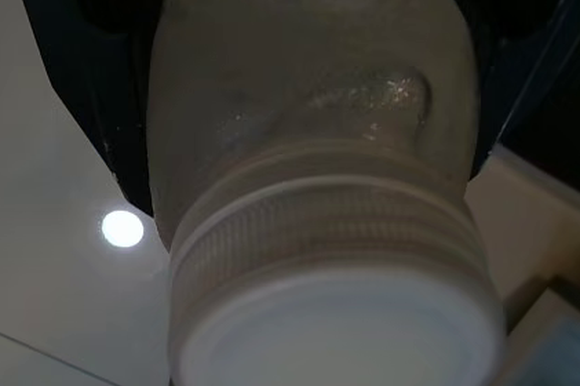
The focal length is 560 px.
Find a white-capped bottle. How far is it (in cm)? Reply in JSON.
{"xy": [314, 196], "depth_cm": 5.6}
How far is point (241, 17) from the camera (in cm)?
6.4
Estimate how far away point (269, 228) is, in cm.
5.6
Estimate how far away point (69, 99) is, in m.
0.071
